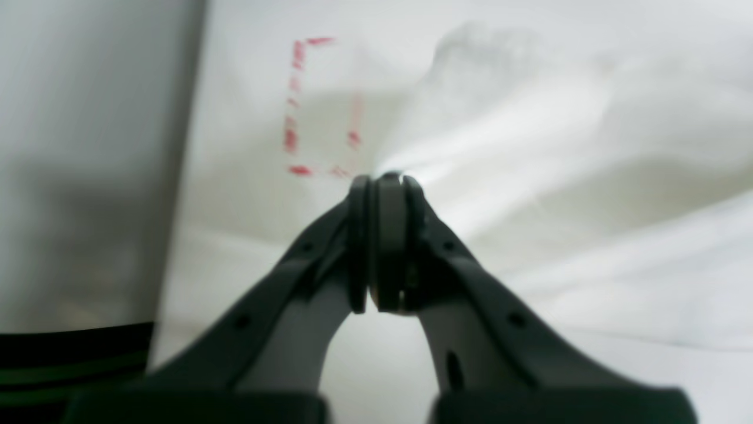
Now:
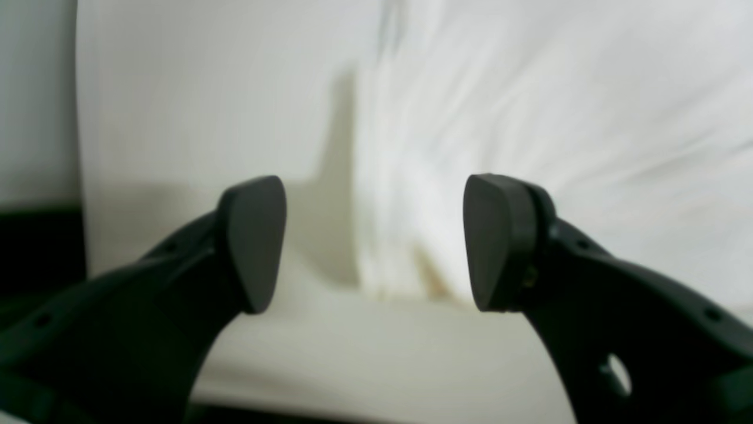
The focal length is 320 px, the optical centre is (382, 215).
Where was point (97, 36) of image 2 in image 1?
[186, 241]
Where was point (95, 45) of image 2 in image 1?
[183, 247]
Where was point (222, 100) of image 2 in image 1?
hidden
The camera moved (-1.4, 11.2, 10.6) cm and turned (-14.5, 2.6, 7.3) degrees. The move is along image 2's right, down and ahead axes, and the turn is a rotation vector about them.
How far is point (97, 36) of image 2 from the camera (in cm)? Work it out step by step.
Same point in image 1: (186, 241)
Lens distortion: small
With the camera's turn undone = (186, 241) rotated by (14.5, -2.6, -7.3) degrees = (165, 186)
Disparity in y = 186 - 36 = 150 px
Pixels from centre = 186 - 215 = -29 px
Depth = (focal length × move down - pixels from centre × move ahead) / disparity = (320 × 11.2 - (-29) × 10.6) / 150 = (3584 - (-307.4)) / 150 = 3891.4 / 150 = 25.9 cm
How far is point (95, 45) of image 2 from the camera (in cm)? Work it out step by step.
Same point in image 1: (183, 247)
Lens distortion: small
With the camera's turn undone = (183, 247) rotated by (14.5, -2.6, -7.3) degrees = (164, 192)
Disparity in y = 192 - 45 = 147 px
Pixels from centre = 192 - 215 = -23 px
Depth = (focal length × move down - pixels from centre × move ahead) / disparity = (320 × 11.2 - (-23) × 10.6) / 147 = (3584 - (-243.8)) / 147 = 3827.8 / 147 = 26.0 cm
